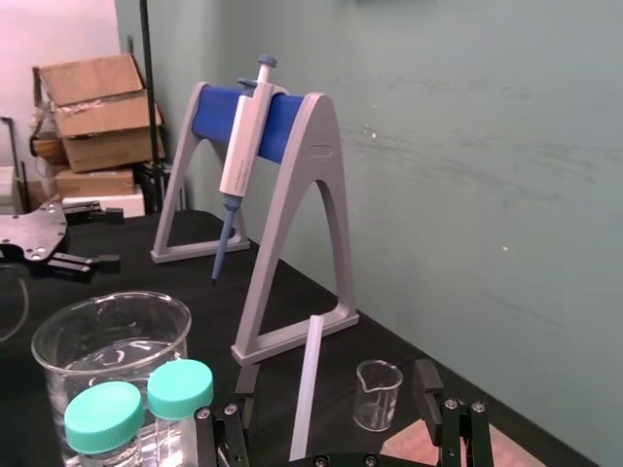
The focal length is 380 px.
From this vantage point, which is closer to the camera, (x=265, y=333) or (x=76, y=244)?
(x=265, y=333)

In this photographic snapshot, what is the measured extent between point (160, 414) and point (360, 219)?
710mm

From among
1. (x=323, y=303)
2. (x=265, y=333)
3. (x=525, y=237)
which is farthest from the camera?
(x=525, y=237)

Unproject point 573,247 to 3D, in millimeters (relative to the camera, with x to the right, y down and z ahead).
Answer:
(364, 11, 535)

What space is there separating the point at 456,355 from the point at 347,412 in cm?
44.2

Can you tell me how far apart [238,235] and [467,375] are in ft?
1.621

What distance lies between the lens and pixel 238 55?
3.845 feet

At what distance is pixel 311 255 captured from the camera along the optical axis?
1.040 meters

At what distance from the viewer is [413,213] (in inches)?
29.42

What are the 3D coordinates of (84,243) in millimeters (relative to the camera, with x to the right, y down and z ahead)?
(-395, 7, 651)

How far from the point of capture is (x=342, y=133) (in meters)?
0.868

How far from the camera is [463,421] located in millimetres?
147

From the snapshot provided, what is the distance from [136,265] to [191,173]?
120.4cm

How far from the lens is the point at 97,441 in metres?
0.174

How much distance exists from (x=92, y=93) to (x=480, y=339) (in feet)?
5.590

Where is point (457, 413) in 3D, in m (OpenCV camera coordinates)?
(0.054, 0.067, 0.146)

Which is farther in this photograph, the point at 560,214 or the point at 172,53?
the point at 172,53

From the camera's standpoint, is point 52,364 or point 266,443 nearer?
point 52,364

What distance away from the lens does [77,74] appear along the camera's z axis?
154.6cm

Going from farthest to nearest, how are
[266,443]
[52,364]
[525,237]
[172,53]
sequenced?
[172,53], [525,237], [266,443], [52,364]

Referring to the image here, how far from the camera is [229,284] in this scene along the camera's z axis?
0.561 metres

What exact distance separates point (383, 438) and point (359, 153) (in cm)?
62.0

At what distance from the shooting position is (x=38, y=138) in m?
1.895
